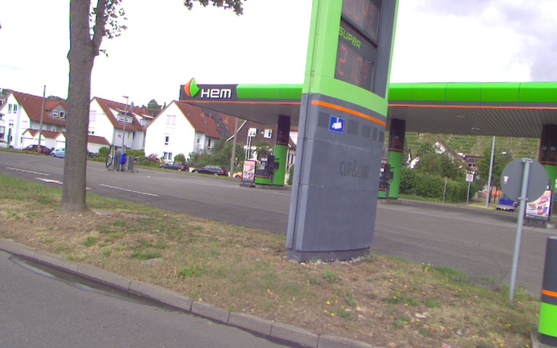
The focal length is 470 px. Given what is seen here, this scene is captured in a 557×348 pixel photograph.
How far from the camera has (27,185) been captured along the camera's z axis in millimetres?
13546

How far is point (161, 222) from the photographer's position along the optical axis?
875 centimetres

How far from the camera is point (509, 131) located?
82.5 ft

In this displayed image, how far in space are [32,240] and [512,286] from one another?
24.0 feet

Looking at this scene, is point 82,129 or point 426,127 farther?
point 426,127

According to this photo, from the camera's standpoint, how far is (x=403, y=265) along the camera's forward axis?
7491mm

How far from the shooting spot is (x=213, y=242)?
7.33 meters

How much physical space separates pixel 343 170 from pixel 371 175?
776mm

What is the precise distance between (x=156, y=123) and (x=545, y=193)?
7062cm

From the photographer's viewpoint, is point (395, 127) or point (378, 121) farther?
point (395, 127)

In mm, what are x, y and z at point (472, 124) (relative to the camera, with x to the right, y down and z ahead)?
(10181, -2470, 24595)

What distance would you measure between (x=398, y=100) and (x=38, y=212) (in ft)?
53.5

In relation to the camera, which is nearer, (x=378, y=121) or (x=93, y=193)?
(x=378, y=121)

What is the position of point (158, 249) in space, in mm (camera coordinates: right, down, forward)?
(-1779, 1072, 6908)

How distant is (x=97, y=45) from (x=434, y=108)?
15.9 meters

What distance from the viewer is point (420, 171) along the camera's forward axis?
6659cm

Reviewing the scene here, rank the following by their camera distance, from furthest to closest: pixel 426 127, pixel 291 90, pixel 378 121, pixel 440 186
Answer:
1. pixel 440 186
2. pixel 426 127
3. pixel 291 90
4. pixel 378 121

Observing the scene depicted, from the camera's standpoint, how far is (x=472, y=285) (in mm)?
6737

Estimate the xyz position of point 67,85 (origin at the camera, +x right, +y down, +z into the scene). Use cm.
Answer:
(-385, -155, 860)

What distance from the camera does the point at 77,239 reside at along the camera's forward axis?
727 centimetres

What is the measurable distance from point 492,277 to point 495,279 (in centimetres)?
13

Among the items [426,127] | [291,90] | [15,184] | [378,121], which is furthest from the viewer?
[426,127]

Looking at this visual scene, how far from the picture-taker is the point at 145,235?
24.8 ft
